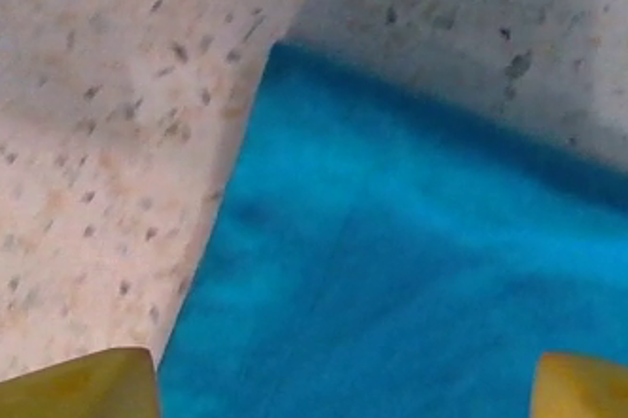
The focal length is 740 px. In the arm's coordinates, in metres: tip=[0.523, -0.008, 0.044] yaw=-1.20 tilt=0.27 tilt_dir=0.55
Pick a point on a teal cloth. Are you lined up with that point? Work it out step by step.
Teal cloth: pixel (403, 252)
Where the gripper would land: (350, 302)
Error right in the image ≈ 0.009 m
Error up in the image ≈ 0.008 m
Image right, in the arm's axes = (cos(yaw), sin(yaw)) = (cos(-1.20), sin(-1.20)) = (0.362, -0.932)
Image up, in the arm's axes = (-sin(yaw), cos(yaw)) = (0.932, 0.362)
Move = error right · image right + error up · image up = 0.009 · (0.362, -0.932) + 0.008 · (0.932, 0.362) = (0.011, -0.005) m
Target = tip + move = (0.523, -0.008) + (0.011, -0.005) = (0.534, -0.013) m
Length of the move = √(0.011² + (-0.005)²) = 0.012 m
Lined up (within 0.02 m)? 0.012 < 0.02, so yes
